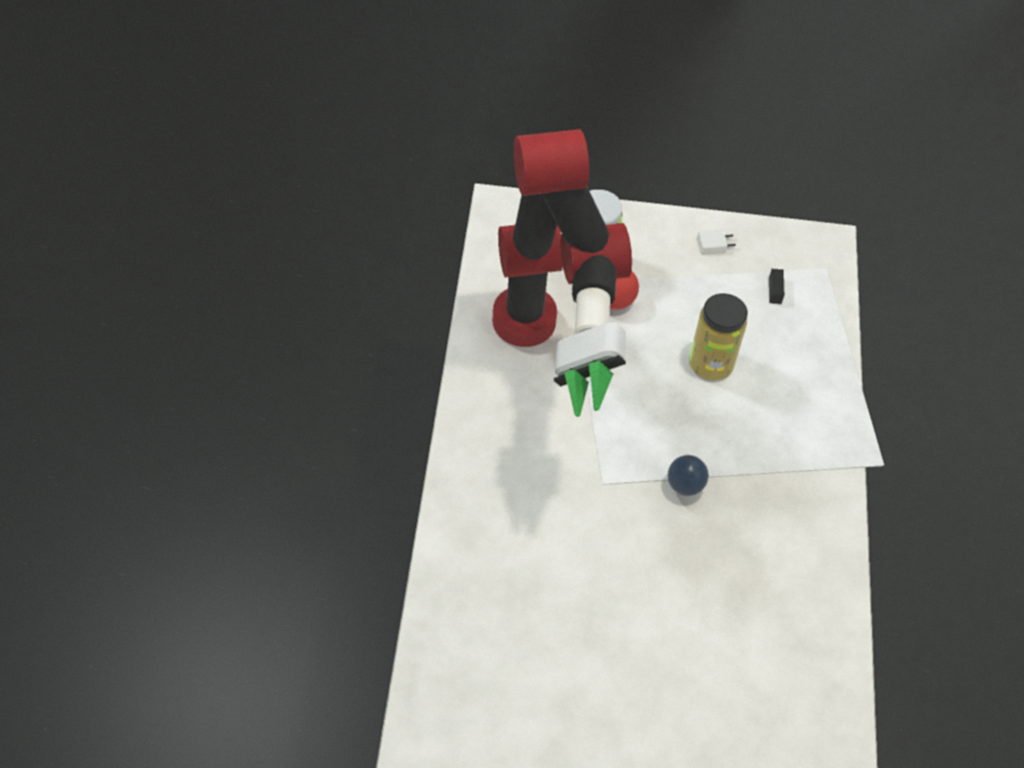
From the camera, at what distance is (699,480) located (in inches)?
75.14

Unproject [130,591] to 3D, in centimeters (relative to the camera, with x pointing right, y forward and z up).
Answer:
(-68.8, 254.0, -37.4)

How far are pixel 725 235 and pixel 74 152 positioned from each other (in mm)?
1631

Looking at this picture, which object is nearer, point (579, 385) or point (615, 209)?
point (579, 385)

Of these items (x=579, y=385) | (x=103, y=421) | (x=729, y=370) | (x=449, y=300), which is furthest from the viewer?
(x=449, y=300)

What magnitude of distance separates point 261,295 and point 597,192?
1078 mm

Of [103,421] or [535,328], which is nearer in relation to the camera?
[535,328]

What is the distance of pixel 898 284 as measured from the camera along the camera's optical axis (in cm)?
302.5

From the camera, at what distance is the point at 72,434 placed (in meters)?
2.723

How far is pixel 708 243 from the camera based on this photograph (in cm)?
219.0

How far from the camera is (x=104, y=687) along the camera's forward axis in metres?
2.436

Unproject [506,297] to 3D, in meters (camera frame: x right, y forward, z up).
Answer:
(-0.008, 2.090, 0.128)

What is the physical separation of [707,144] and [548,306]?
1295 millimetres

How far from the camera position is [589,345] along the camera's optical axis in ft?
5.701

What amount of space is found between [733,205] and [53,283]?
4.833ft

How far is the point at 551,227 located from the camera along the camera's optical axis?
6.077ft

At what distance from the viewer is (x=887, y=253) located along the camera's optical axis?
307.4 cm
